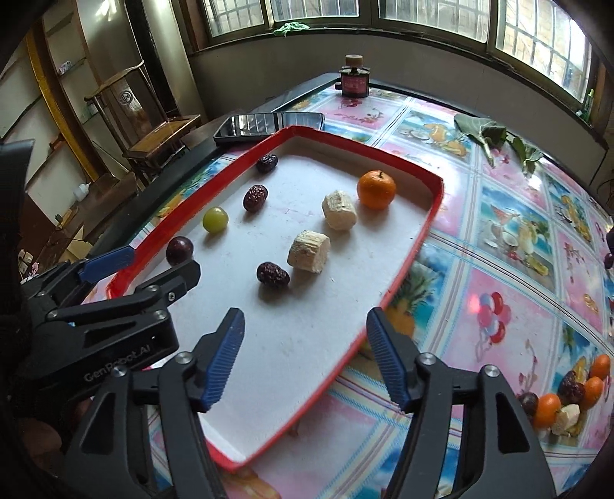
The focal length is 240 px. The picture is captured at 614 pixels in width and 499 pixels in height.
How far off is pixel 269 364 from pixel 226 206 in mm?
167

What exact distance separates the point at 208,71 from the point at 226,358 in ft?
6.430

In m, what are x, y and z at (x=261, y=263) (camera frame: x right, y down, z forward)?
(-0.037, 0.009, 0.199)

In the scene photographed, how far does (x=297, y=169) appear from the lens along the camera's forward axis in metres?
0.263

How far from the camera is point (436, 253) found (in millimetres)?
188

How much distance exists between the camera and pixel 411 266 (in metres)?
0.185

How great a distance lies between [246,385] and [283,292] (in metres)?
0.078

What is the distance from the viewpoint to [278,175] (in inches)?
10.27

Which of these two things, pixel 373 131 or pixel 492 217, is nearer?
pixel 492 217

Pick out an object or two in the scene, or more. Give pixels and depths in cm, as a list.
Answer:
- flowery tablecloth (499, 238): 18.6 cm

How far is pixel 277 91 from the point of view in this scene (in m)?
1.228

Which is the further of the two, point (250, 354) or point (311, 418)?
point (250, 354)

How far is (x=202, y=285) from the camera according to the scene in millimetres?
193

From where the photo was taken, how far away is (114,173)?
4.387 feet

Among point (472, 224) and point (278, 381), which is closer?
point (278, 381)

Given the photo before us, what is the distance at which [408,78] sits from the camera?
0.812 meters

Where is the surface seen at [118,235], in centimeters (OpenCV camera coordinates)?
(-24.8, -2.3, 24.2)

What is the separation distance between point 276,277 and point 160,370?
4.59 inches
